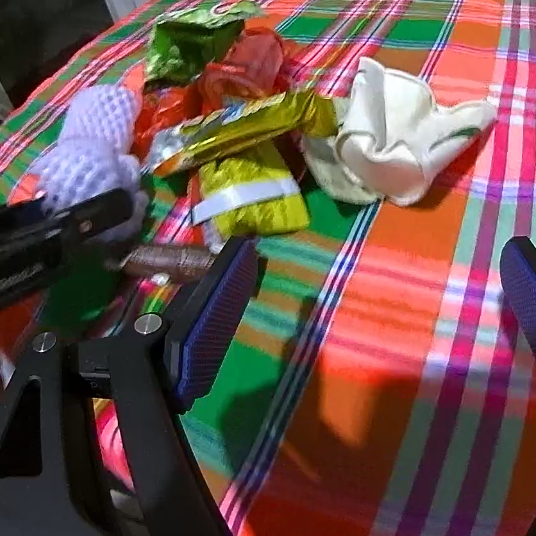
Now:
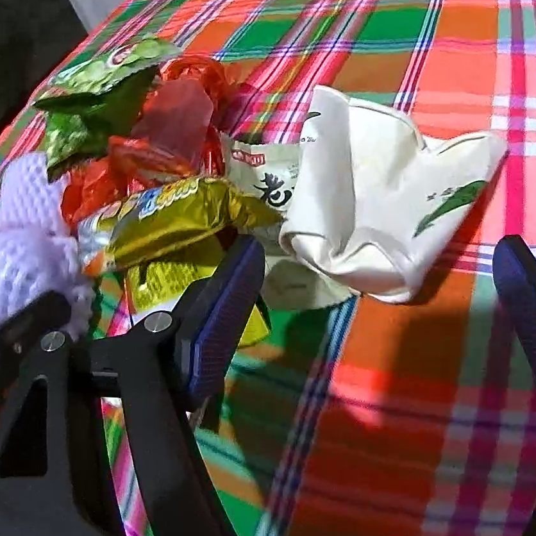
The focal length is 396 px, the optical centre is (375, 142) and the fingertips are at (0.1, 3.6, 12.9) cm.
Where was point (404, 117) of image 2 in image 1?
[425, 85]
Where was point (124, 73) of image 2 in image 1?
[230, 18]
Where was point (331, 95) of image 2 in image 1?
[372, 63]
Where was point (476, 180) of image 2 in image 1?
[473, 127]
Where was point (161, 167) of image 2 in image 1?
[245, 92]
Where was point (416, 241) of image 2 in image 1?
[430, 152]
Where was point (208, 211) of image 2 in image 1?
[293, 111]
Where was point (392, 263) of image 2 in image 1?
[416, 158]
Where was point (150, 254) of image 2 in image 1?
[228, 149]
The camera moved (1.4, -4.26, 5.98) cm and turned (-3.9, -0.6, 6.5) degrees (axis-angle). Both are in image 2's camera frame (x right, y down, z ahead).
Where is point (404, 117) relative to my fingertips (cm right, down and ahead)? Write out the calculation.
In image 1: (425, 85)
Lens distortion: small
Corrected for the turn = (425, 85) rotated by (3.9, 0.6, -6.5) degrees = (421, 51)
Shift in y = 51 − 117 = -66 px
Pixels from centre = 51 − 142 = -91 px
Depth = (focal length × move down − pixels from centre × move ahead) ÷ shift = (396 × (-4.26) − (-91) × 5.98) ÷ (-66) = (-1686.96 − (-544.18)) ÷ (-66) = -1142.78 ÷ (-66) = 17.3 cm
Right of the camera = (x − centre x) × depth ÷ focal length = (404 − 375) × 17.3 ÷ 396 = 1.3 cm
Down from the camera = (y − centre y) × depth ÷ focal length = (117 − 142) × 17.3 ÷ 396 = -1.1 cm
Offset = (right, down, depth) − fingertips = (1.3, -1.1, 17.3) − (0.1, 3.6, 12.9) = (1.2, -4.7, 4.4) cm
Between the fingers? no
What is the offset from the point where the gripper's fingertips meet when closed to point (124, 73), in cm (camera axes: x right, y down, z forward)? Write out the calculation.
In image 1: (230, 18)
Lens distortion: too large to triangulate
Estimated depth ≈ 12.9 cm
Right of the camera ≈ -9.7 cm
Down from the camera ≈ -2.7 cm
Offset = (right, down, depth) − fingertips = (-9.7, -2.7, 12.9) − (0.1, 3.6, 12.9) = (-9.8, -6.3, 0.0) cm
Between the fingers? no
